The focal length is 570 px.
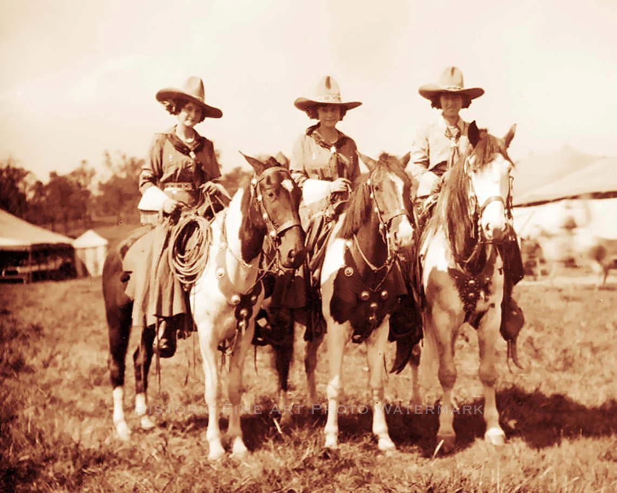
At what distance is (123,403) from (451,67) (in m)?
5.32

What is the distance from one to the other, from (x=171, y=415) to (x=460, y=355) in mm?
4518

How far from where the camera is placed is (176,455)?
5.32 m

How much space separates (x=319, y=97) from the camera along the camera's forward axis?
20.8ft

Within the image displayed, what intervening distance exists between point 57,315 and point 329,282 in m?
8.11

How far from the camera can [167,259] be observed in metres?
5.59

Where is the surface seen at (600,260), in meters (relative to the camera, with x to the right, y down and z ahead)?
(2.41, 0.11, 4.74)

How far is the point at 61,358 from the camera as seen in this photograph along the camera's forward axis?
864 centimetres

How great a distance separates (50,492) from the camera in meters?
4.41

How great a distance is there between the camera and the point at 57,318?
37.4 ft

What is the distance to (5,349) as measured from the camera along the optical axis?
7.74 meters

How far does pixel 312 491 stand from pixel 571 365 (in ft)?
15.7

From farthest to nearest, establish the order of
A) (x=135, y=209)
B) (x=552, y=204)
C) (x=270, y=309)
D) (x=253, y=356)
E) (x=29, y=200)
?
(x=135, y=209) > (x=253, y=356) > (x=29, y=200) > (x=270, y=309) > (x=552, y=204)

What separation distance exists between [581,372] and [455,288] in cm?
317

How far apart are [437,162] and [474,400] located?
3.00 m

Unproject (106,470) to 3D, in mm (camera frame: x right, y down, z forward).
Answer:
(-1742, 1929, 4953)

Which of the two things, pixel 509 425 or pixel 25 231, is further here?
pixel 25 231

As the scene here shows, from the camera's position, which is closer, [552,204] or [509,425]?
[552,204]

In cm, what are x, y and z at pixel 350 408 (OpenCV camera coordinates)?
(50, 194, 691)

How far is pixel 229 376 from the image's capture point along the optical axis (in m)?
5.62

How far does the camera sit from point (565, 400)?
22.4 feet

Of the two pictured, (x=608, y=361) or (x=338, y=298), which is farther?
(x=608, y=361)

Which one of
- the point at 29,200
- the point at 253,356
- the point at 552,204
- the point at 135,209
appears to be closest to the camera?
the point at 552,204
